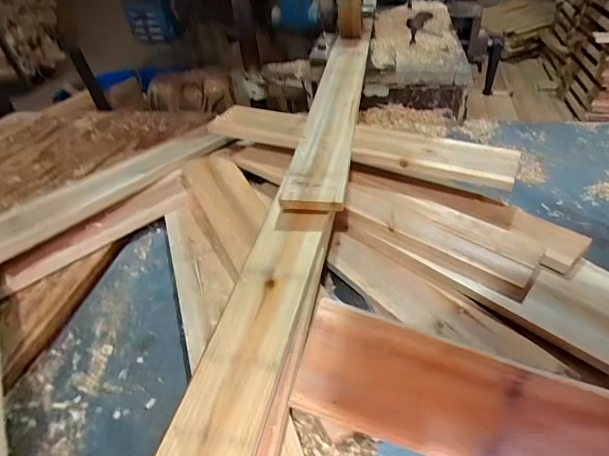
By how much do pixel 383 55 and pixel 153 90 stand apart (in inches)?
32.92

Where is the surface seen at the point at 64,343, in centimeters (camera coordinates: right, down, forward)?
(-26.7, 13.1, 47.8)

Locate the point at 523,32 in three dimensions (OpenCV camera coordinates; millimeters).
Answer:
(1199, -1071, 2023)

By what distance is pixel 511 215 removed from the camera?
0.501 meters

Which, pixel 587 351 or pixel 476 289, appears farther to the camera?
pixel 476 289

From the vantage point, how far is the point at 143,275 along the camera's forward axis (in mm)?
550

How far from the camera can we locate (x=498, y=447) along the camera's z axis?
0.821ft

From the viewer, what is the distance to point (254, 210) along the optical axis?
571 millimetres

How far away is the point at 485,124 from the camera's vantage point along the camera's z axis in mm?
779

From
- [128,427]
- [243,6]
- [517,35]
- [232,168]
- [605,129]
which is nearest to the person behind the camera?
[128,427]

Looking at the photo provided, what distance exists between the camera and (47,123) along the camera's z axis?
926 mm

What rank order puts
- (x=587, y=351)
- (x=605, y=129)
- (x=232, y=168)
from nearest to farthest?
(x=587, y=351), (x=232, y=168), (x=605, y=129)

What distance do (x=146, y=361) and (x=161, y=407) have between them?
0.206ft

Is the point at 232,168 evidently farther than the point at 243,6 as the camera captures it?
No

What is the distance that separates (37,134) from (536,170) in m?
0.997

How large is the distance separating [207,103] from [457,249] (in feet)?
3.425

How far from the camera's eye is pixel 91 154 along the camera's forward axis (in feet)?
2.641

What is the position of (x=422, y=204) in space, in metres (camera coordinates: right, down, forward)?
(0.160, -0.032, 0.512)

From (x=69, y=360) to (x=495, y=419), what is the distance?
435 millimetres

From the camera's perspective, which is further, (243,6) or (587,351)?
(243,6)

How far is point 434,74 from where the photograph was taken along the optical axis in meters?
0.772

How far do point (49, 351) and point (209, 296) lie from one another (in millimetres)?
175

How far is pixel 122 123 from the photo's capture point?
2.968 feet
